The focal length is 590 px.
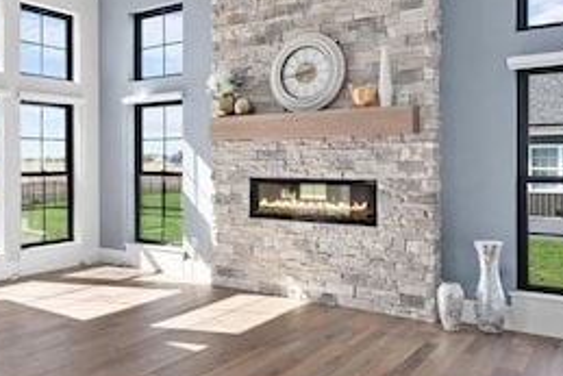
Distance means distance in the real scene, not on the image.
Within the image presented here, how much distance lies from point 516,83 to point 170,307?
3325mm

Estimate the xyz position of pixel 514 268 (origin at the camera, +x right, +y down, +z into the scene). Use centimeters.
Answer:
(170, 61, 490)

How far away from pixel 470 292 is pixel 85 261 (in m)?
4.34

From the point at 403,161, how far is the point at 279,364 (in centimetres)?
213

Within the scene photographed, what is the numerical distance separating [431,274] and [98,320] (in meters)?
2.73

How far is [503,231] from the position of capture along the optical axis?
16.2ft

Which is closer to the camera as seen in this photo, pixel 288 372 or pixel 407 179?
pixel 288 372

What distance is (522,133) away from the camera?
489cm

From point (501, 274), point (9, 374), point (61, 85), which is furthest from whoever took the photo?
point (61, 85)

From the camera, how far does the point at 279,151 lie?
576 centimetres

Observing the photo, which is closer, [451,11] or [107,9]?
[451,11]

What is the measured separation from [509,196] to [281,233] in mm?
1965

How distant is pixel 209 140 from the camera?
621 centimetres

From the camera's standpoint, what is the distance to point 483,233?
16.4 feet

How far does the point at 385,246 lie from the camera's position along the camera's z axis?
5250mm

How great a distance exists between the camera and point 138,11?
681cm

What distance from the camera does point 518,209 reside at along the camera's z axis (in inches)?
193

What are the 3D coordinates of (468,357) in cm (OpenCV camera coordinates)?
(118, 112, 423)

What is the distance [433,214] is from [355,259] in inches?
31.0

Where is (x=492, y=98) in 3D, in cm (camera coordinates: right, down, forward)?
(158, -70, 493)

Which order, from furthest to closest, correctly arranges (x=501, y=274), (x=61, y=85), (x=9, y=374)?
1. (x=61, y=85)
2. (x=501, y=274)
3. (x=9, y=374)

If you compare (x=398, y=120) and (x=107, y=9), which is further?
(x=107, y=9)

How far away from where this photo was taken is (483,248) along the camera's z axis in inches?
191
